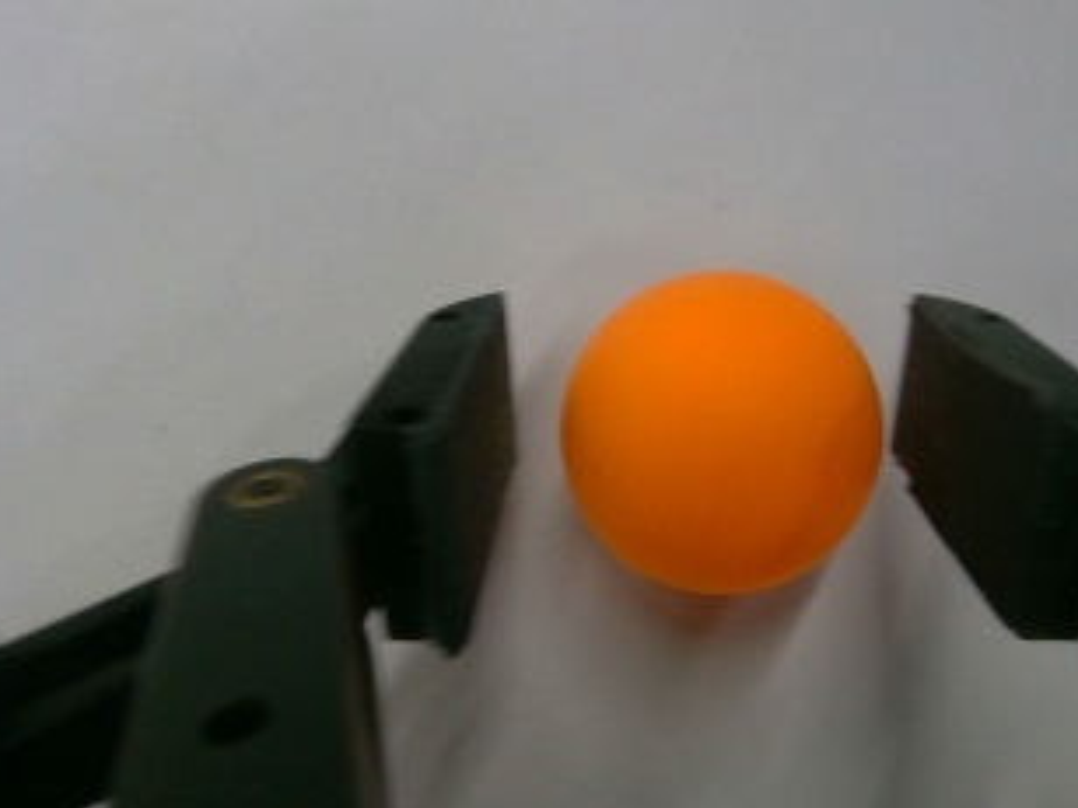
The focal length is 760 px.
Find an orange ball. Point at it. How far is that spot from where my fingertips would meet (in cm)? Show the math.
Where the fingertips would meet: at (690, 387), depth ~ 10.8 cm
Orange ball: at (722, 428), depth ~ 7.8 cm
Forward = object depth - fingertip depth = 7.8 - 10.8 = -3.0 cm
Right of the fingertips ~ 0.2 cm
Down from the fingertips ~ 0.5 cm
Straight-line distance = sqrt(forward**2 + right**2 + down**2) = sqrt((-3.0)**2 + 0.2**2 + 0.5**2) = 3.0 cm
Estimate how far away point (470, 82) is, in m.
0.134
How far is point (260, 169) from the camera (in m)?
0.122
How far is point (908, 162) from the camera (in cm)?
14.2
